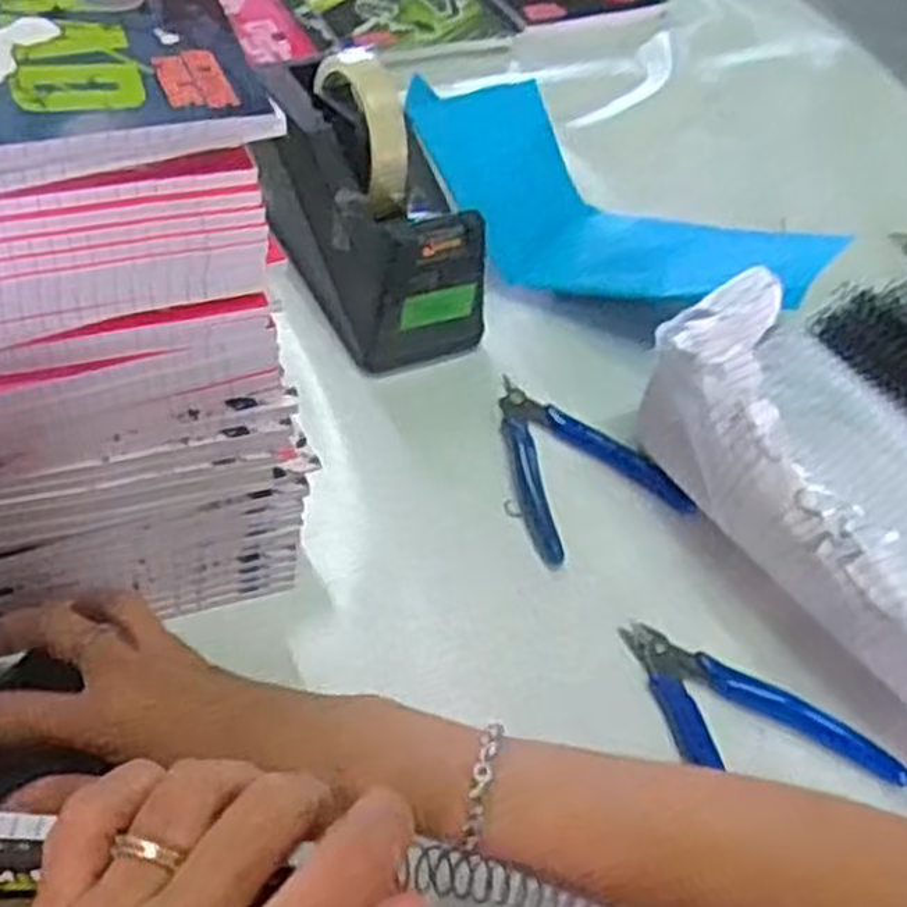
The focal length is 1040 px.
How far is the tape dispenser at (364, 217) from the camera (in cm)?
61.2
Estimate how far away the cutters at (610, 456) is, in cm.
56.1
